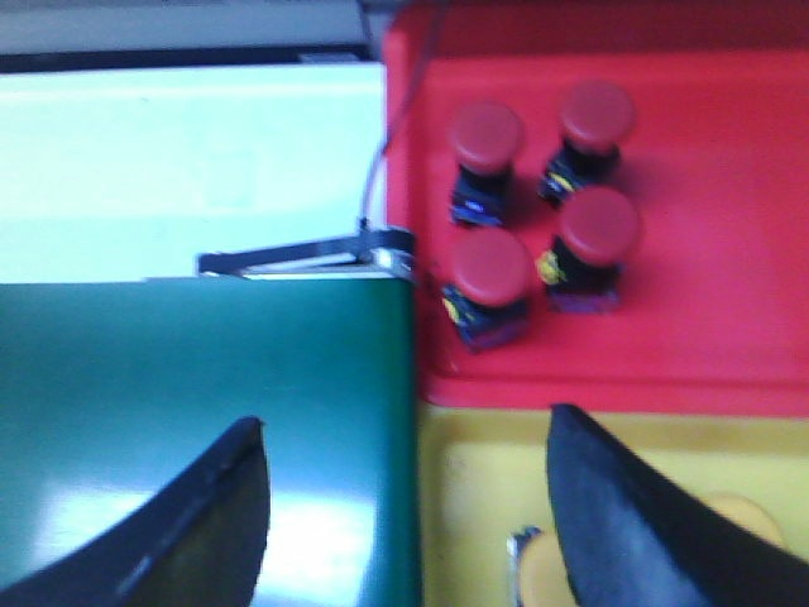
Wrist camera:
required jaw opening for the red button seen at (x=489, y=264): 36mm.
the red button seen at (x=489, y=264)–the yellow tray seen at (x=484, y=487) distance: 119mm.
